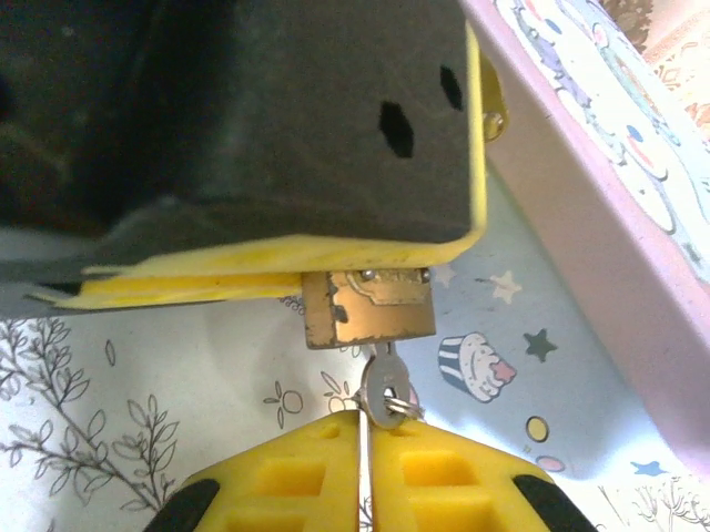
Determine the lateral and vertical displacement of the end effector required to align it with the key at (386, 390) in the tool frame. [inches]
Right: 0.2 inches, then up: 0.6 inches
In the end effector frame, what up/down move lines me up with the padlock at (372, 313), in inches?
Up: 1.3 inches
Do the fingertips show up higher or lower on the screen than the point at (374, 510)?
Higher
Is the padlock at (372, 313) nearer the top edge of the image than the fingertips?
Yes
